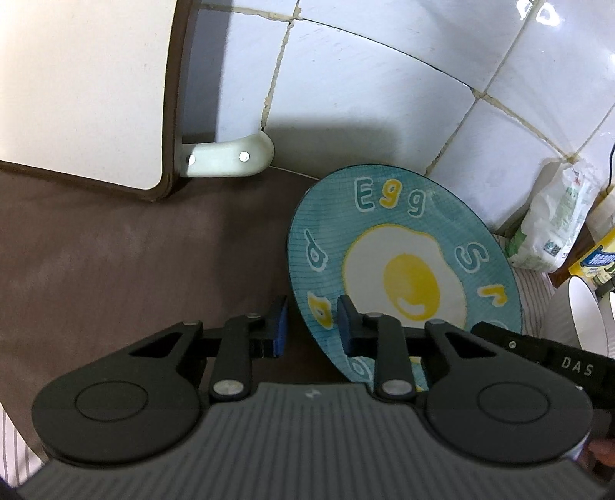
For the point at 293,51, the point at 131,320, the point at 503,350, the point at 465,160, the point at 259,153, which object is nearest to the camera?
the point at 503,350

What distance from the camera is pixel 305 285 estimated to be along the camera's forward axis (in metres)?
0.16

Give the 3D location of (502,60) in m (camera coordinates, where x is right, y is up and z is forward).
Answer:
(0.146, 0.137, 0.150)

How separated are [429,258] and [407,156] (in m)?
0.09

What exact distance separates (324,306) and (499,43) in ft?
0.74

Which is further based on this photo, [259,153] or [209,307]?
[259,153]

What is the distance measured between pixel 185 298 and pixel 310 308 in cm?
7.5

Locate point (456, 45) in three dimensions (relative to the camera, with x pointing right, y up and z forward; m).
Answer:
(0.104, 0.139, 0.151)

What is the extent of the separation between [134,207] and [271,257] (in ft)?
0.35

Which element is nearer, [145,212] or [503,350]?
[503,350]

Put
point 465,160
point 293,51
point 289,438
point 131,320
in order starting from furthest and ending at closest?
point 465,160 → point 293,51 → point 131,320 → point 289,438

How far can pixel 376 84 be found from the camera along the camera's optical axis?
188 millimetres

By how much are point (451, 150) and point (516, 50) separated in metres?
0.11

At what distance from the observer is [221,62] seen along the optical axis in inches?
6.98

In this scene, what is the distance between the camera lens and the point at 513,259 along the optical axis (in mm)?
271

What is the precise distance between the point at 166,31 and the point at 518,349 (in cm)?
28.3

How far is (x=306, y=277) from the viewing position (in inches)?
6.44

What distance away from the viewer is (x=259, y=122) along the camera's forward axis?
0.22 m

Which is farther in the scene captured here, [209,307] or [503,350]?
[209,307]

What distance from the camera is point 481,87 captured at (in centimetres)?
17.4

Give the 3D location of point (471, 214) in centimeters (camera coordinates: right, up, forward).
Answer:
(14.8, 2.3, 23.6)

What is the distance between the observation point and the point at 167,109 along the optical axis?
14.5cm

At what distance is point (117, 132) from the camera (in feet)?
0.49
